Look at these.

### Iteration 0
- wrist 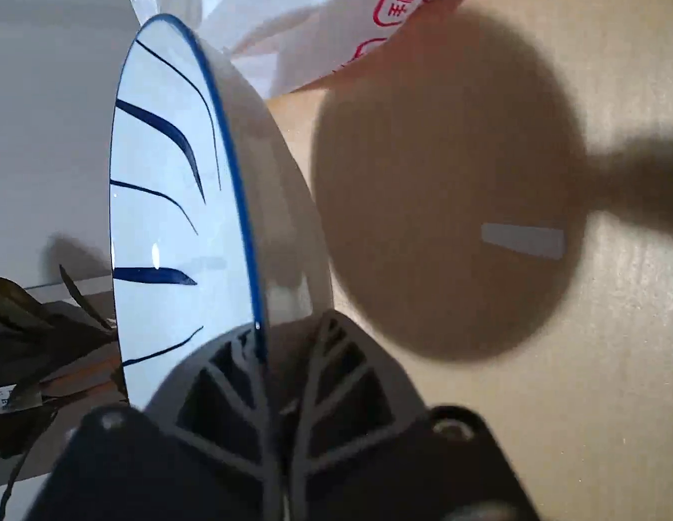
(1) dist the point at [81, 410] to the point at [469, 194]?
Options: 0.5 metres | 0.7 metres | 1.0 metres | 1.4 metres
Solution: 1.4 metres

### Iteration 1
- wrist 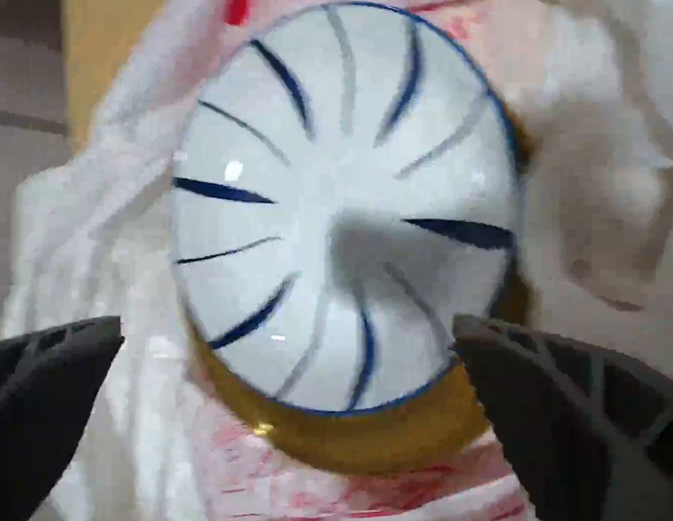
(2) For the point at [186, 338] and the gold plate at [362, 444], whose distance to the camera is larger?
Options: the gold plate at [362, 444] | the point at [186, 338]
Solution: the point at [186, 338]
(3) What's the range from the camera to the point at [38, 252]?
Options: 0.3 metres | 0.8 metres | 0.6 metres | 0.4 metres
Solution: 0.3 metres
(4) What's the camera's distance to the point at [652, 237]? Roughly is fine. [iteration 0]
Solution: 0.2 metres
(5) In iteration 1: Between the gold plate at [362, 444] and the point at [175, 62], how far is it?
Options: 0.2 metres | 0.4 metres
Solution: 0.2 metres
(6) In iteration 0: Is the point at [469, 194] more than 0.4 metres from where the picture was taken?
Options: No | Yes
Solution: No
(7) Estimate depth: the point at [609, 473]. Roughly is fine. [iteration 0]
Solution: 0.2 metres
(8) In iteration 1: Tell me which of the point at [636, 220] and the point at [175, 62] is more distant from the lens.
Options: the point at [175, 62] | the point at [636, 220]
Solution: the point at [175, 62]
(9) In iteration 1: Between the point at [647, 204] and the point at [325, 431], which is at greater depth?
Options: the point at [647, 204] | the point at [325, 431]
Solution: the point at [325, 431]
